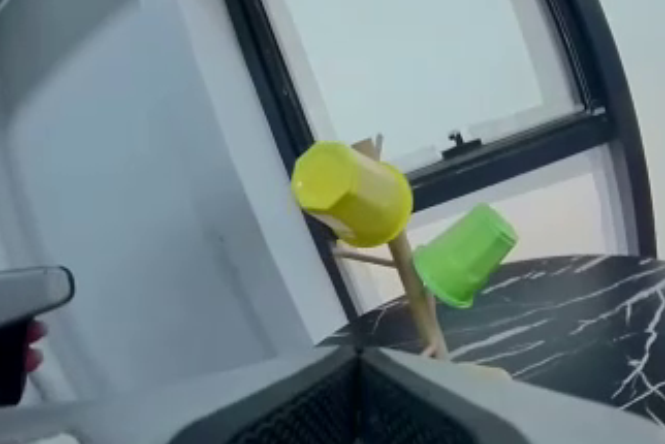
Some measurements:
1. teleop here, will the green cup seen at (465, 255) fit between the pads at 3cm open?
no
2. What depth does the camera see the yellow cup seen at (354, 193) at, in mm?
186mm
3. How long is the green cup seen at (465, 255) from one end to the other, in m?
0.090m
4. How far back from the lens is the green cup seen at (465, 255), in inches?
9.9in
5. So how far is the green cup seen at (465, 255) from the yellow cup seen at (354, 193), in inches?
4.9in
